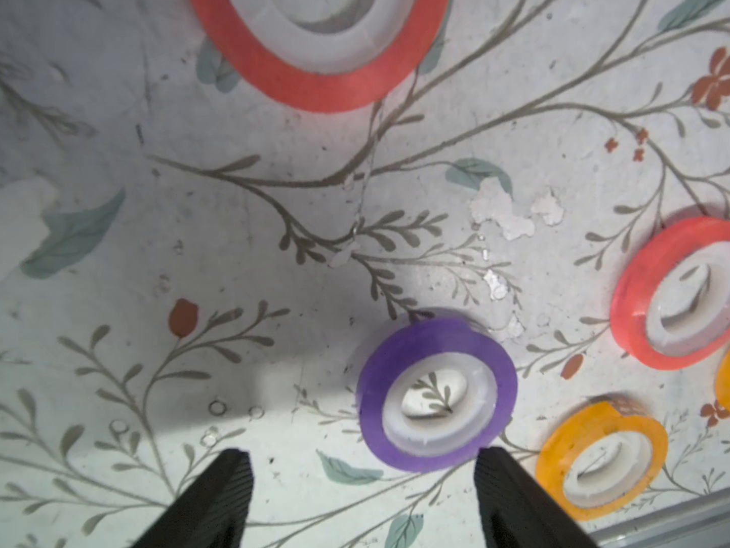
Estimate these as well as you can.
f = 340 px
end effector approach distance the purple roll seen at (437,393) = 2.4 centimeters
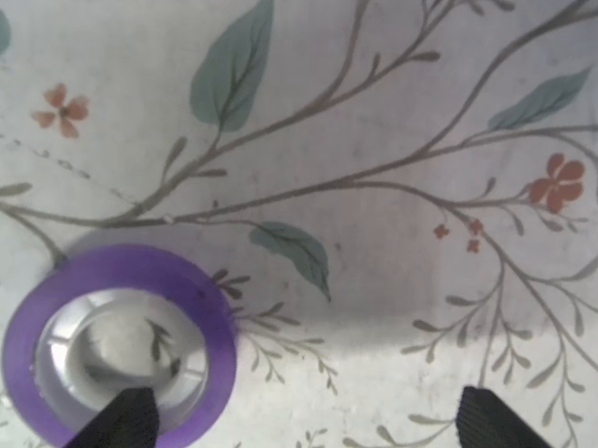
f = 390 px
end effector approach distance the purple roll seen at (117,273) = 1.3 centimeters
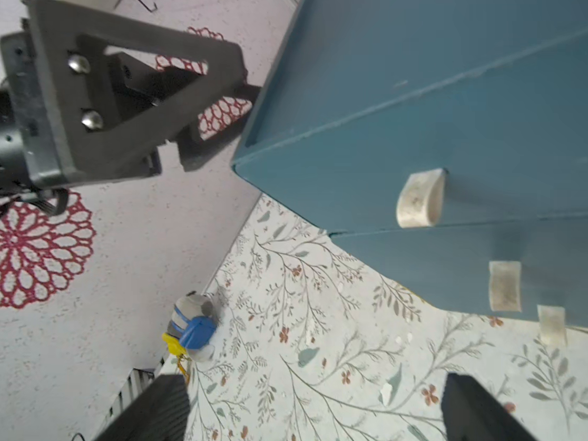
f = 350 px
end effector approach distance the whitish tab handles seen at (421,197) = 4.9 centimeters
